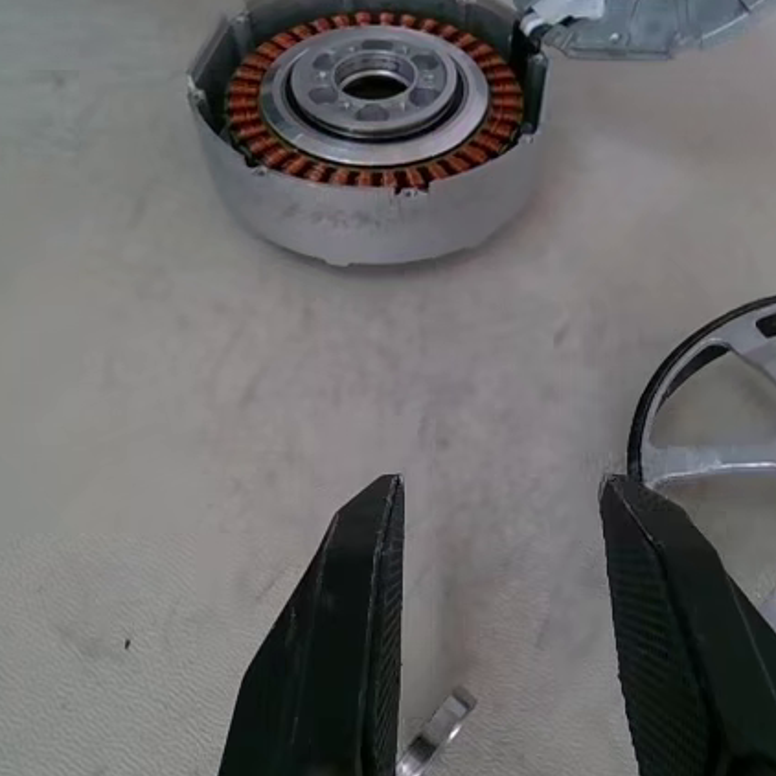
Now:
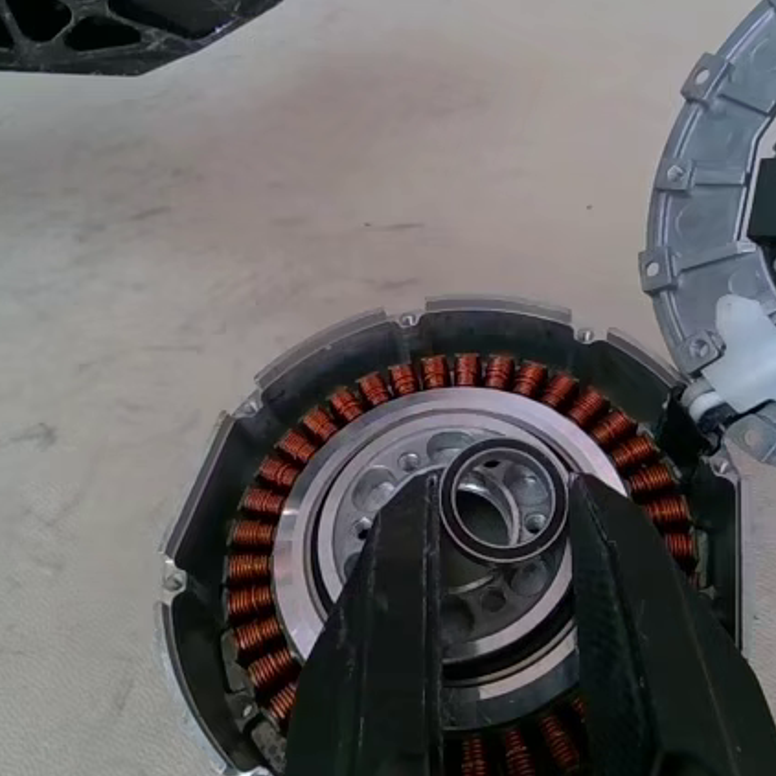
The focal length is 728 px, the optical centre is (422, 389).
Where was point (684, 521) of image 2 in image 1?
[517, 92]
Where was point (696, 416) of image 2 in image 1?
[527, 33]
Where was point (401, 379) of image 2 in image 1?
[341, 21]
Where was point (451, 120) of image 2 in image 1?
out of view
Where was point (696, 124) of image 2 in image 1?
out of view
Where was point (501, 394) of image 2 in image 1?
[408, 29]
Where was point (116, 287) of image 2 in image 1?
out of view
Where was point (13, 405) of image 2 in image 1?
[25, 61]
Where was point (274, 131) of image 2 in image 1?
out of view
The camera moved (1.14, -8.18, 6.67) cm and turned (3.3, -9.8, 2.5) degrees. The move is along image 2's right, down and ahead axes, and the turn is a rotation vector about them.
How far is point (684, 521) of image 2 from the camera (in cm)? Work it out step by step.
Same point in image 1: (517, 92)
Lens distortion: small
Corrected for the turn = (517, 92) rotated by (-3.3, 9.8, -2.5) degrees = (632, 124)
Parallax in y = 124 - 521 = -397 px
Pixels from centre = 124 - 389 = -265 px
Depth = (focal length * move down - pixels from centre * move ahead) / parallax = (728 * (-8.18) - (-265) * 6.67) / (-397) = (-5955.04 - (-1767.55)) / (-397) = -4187.49 / (-397) = 10.5 cm
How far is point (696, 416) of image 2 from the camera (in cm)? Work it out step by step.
Same point in image 1: (527, 33)
Lens distortion: small
Corrected for the turn = (527, 33) rotated by (-3.3, 9.8, -2.5) degrees = (639, 64)
Parallax in y = 64 - 416 = -352 px
Pixels from centre = 64 - 389 = -325 px
Depth = (focal length * move down - pixels from centre * move ahead) / parallax = (728 * (-8.18) - (-325) * 6.67) / (-352) = (-5955.04 - (-2167.75)) / (-352) = -3787.29 / (-352) = 10.8 cm
